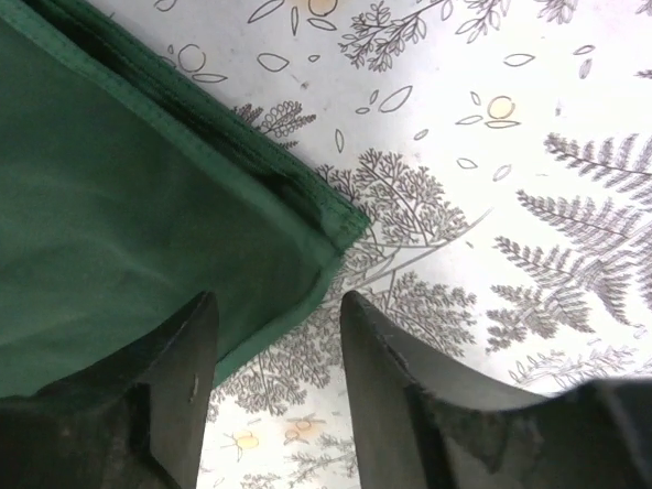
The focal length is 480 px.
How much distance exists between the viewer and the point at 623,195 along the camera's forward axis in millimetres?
167

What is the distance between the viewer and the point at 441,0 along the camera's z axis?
0.134m

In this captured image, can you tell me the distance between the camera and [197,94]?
0.466 ft

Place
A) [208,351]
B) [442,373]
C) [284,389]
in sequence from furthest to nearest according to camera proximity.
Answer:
[284,389], [208,351], [442,373]

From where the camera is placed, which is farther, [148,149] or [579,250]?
[579,250]

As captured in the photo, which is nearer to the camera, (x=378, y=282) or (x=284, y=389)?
(x=378, y=282)

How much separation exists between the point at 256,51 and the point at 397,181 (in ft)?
0.200

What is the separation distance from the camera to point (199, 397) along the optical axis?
11.8cm

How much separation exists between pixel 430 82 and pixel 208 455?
0.197 metres

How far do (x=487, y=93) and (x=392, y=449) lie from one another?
109 mm

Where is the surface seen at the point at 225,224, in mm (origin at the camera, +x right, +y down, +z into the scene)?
(-36, -7, 165)

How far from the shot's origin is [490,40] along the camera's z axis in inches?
5.52

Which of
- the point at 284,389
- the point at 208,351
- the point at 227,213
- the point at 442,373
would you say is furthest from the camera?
the point at 284,389

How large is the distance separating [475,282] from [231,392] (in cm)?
11.3

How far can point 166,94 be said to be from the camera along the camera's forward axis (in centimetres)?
14.2

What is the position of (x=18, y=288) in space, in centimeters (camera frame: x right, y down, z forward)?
(-12.0, 1.7, 17.4)

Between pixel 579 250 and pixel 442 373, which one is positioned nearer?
pixel 442 373

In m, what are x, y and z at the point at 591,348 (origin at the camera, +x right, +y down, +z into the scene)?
(0.106, 0.042, 0.201)

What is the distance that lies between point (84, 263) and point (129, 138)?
54 millimetres

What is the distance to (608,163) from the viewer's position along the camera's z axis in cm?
16.1

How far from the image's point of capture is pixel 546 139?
0.511 ft

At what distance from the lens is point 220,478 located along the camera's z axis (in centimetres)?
24.1

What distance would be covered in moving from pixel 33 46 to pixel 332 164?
0.098 m
